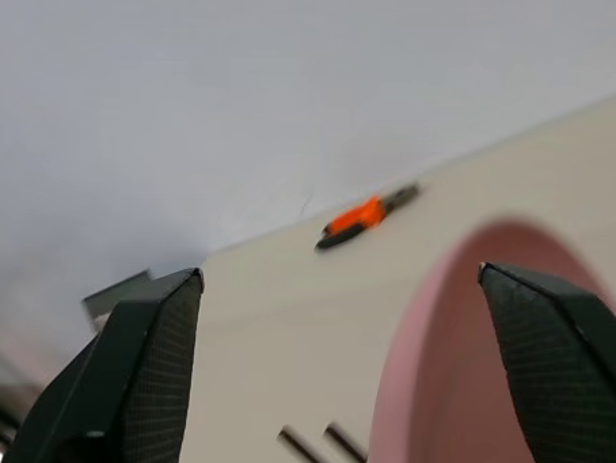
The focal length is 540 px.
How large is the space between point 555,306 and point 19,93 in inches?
38.45

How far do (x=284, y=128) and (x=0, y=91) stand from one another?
0.524 meters

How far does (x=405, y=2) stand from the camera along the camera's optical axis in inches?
21.55

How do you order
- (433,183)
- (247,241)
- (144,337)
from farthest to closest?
(247,241) > (433,183) > (144,337)

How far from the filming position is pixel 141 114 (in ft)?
2.656

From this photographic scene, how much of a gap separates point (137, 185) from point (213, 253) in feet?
0.580

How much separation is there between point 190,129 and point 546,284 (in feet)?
2.473

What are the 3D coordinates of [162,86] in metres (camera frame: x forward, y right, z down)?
(0.759, -0.209, -0.208)

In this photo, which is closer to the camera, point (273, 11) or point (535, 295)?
point (535, 295)

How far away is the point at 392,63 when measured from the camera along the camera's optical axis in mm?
599

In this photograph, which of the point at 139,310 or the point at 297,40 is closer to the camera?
the point at 139,310

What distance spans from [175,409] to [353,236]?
23.05 inches

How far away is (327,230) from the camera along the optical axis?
690mm

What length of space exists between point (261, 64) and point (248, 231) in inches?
12.04

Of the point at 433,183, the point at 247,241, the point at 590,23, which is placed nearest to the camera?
the point at 590,23

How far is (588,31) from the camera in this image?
0.502m

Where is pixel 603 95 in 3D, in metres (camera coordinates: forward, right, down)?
(0.529, 0.286, -0.132)

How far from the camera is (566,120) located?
1.739ft

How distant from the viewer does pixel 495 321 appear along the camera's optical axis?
0.328 ft

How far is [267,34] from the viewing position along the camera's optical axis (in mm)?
635

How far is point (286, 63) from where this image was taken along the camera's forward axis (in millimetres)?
653

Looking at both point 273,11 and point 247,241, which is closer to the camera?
point 273,11

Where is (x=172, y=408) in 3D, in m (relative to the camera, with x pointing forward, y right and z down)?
(0.079, -0.020, 0.027)
